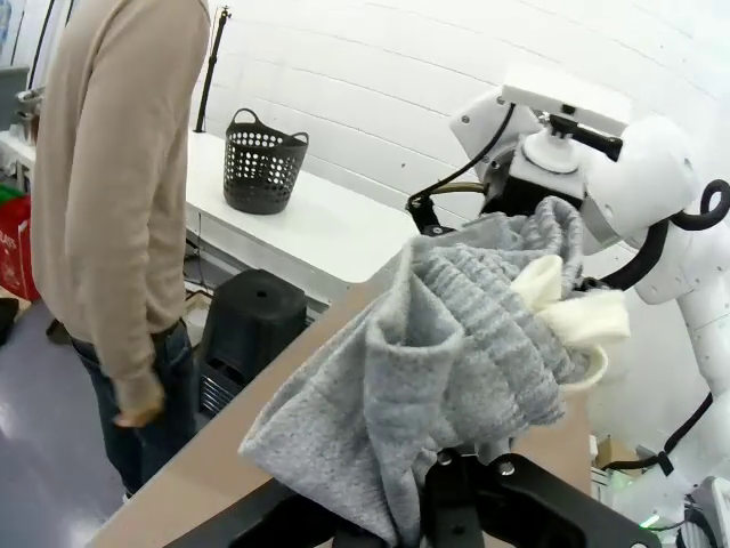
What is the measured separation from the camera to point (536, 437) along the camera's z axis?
2.152 ft

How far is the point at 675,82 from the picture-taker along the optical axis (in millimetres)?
1218

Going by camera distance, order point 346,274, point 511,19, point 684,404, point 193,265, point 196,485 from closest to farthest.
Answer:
point 196,485 → point 346,274 → point 511,19 → point 684,404 → point 193,265

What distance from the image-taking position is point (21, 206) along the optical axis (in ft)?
4.815

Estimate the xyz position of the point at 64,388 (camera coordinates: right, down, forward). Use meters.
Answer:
(-1.184, 0.435, 1.293)

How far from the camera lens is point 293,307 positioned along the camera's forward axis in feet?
4.169

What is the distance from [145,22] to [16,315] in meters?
1.825

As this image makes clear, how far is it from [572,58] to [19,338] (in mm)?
2655

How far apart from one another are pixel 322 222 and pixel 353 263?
0.683 feet

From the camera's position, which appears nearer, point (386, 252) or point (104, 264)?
point (104, 264)

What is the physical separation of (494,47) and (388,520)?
69.12 inches

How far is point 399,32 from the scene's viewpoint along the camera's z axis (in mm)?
1518

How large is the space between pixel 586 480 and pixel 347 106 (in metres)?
1.631

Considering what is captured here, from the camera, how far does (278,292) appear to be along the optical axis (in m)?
1.312

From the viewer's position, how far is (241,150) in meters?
0.976

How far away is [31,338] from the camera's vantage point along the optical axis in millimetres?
1408

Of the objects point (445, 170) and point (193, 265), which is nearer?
point (445, 170)

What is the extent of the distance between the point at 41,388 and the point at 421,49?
2.079 metres

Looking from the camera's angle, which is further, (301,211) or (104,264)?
(301,211)

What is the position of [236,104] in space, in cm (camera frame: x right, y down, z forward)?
(-62.6, -86.5, 185.8)

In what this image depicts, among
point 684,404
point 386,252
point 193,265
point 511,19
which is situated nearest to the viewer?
point 386,252

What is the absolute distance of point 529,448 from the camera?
0.630 m

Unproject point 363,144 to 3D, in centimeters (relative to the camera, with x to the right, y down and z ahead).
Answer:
(0.1, -58.7, 173.5)
